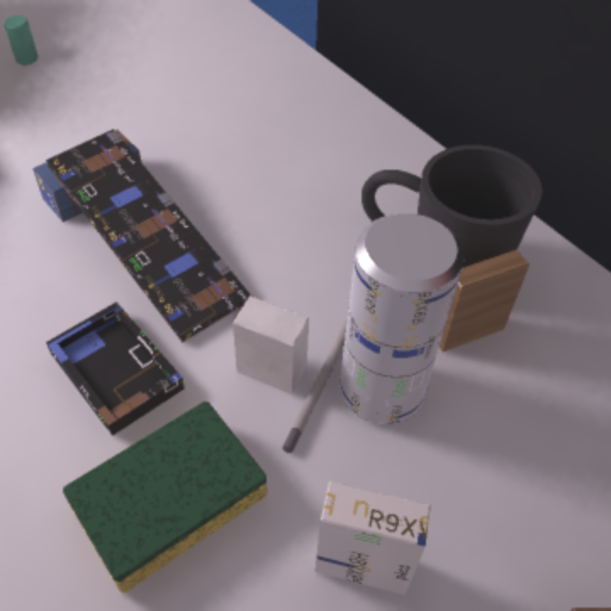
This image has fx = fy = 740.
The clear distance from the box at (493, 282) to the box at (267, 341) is 3 inches.
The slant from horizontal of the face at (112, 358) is 0 deg.
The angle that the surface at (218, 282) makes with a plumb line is 78 deg.
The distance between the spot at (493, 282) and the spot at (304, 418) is 6 inches.
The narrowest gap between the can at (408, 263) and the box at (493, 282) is 1 inch.
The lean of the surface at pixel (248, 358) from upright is 0 deg.
